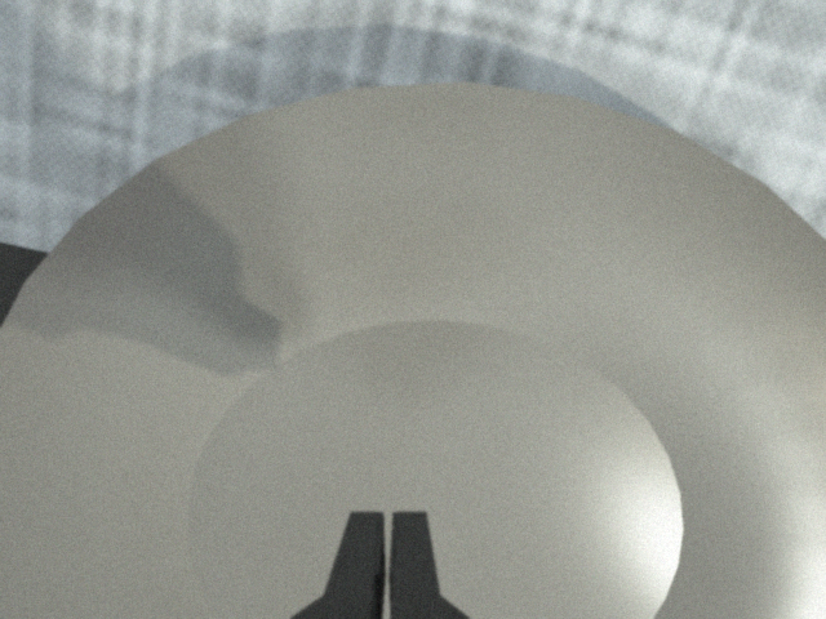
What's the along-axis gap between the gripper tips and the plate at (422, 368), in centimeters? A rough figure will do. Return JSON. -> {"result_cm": 4}
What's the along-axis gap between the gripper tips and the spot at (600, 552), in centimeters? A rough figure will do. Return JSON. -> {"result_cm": 4}
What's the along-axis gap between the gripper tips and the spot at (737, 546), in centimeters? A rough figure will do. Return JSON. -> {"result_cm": 3}
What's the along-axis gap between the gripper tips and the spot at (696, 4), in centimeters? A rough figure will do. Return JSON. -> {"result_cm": 4}
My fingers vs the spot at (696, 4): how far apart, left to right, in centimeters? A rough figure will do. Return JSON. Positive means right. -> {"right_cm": 7}
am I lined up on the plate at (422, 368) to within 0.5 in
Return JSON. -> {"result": false}
